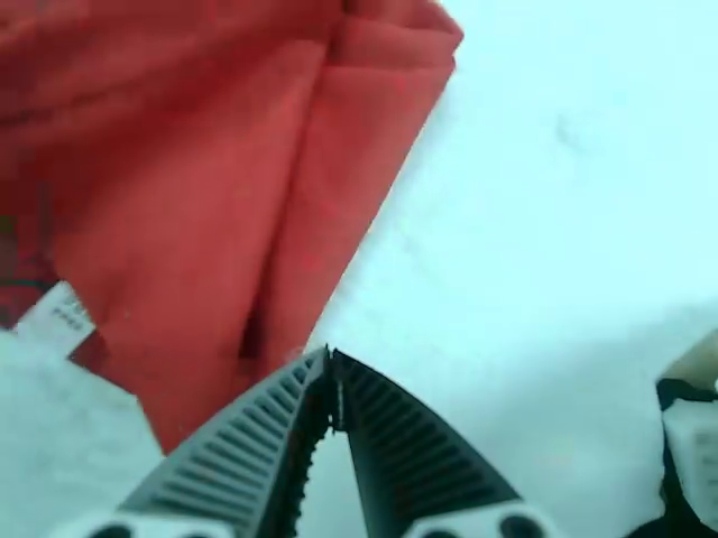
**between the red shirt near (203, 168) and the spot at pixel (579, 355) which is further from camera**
spot at pixel (579, 355)

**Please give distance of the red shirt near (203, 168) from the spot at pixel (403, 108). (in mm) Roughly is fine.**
64

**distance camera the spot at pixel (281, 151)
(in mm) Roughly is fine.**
154

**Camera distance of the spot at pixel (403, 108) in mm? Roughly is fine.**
149

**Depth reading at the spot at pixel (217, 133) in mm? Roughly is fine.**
156

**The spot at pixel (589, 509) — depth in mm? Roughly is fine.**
210

